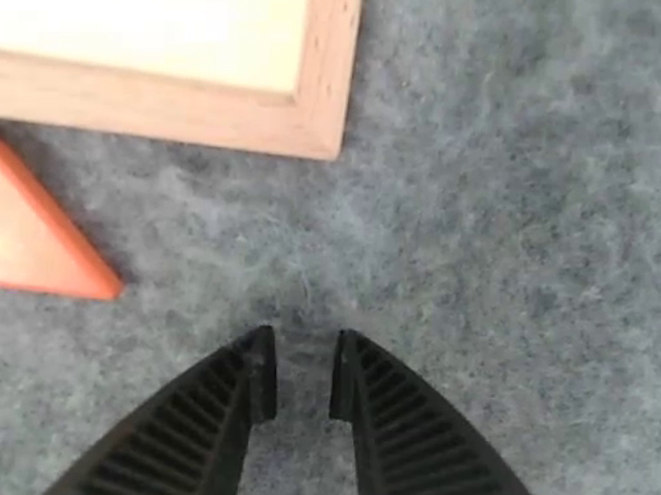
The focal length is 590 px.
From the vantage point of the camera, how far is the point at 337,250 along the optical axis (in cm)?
12.2

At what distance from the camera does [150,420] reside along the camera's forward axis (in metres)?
0.093

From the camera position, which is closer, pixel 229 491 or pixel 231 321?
pixel 229 491

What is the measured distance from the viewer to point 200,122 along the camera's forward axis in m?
0.112

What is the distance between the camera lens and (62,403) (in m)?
0.118

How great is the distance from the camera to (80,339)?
116 millimetres

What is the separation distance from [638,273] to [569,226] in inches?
0.82

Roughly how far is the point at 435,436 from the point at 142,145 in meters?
0.075

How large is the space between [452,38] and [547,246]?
0.048 meters

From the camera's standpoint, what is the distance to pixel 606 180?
13.0cm

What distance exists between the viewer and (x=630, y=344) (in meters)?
0.137

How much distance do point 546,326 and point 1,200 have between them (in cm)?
11.2

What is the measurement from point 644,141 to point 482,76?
0.039 metres

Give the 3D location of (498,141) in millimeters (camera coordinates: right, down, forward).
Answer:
(35, -22, 124)

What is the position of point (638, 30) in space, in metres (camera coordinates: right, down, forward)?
(0.064, -0.045, 0.125)

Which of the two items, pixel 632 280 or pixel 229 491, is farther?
pixel 632 280

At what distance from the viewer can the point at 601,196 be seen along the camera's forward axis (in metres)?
0.130

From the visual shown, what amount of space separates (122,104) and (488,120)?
2.84 inches

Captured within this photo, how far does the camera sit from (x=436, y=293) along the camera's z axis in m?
0.127

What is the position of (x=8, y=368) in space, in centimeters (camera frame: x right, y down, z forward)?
(-6.3, 2.4, 11.5)

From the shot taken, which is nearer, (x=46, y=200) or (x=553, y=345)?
(x=46, y=200)
